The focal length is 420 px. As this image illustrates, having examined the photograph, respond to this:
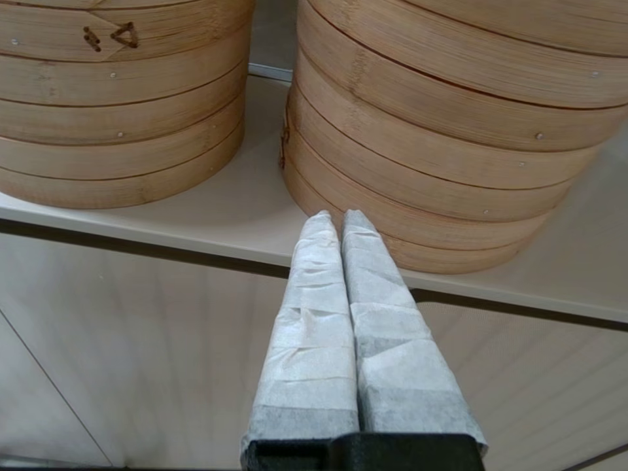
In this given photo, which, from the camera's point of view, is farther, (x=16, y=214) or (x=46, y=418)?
(x=46, y=418)

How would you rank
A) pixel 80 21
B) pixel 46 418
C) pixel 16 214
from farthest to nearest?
pixel 46 418 > pixel 16 214 > pixel 80 21

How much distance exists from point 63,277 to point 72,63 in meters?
0.238

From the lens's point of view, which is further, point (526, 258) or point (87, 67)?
point (526, 258)

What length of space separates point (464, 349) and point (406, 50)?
338 mm

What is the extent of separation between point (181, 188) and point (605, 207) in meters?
0.473

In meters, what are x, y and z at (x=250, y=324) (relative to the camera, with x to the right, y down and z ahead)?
(-0.071, 0.098, 0.462)

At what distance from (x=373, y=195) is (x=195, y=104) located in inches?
6.50

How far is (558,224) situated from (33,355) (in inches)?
26.87

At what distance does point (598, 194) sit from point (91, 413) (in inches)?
33.27

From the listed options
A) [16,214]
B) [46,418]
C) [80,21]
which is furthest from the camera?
[46,418]

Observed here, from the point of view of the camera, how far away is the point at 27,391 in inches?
25.84

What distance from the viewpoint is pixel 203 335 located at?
1.609 feet

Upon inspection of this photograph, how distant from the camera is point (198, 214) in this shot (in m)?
0.389

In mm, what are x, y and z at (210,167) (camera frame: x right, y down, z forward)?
(-103, -67, 414)

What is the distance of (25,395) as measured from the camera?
671mm

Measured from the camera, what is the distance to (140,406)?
2.247ft

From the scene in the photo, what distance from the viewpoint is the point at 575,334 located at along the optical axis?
430 millimetres

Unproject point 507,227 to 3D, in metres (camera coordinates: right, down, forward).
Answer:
(0.160, -0.006, 0.352)

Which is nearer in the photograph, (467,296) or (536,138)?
(536,138)

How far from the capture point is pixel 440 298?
1.317ft

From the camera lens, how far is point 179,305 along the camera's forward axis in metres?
0.443

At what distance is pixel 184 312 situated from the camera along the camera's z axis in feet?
1.489
